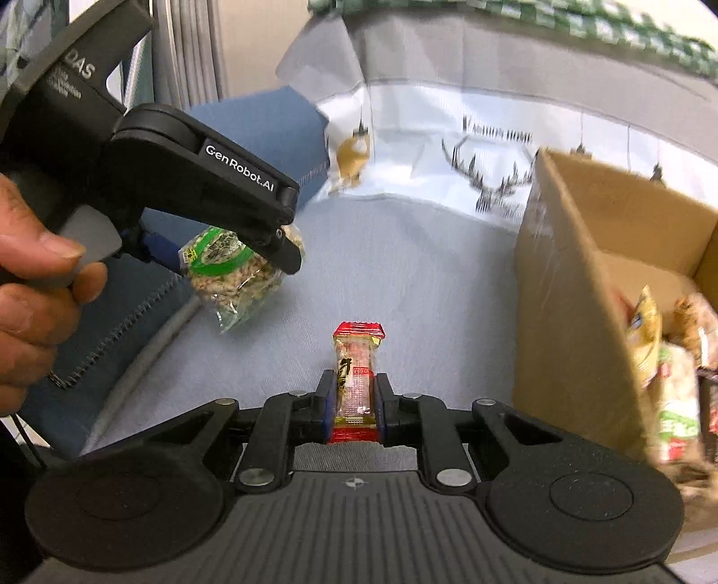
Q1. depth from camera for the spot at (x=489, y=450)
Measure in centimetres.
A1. 7.2 centimetres

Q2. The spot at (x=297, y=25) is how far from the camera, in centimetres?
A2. 66.1 centimetres

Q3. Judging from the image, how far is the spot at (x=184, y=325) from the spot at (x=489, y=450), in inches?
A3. 11.8 inches

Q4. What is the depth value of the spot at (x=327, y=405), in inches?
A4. 4.0 inches

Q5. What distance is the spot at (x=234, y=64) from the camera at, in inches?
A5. 30.5 inches

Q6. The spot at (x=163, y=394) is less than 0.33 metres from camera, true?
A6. yes

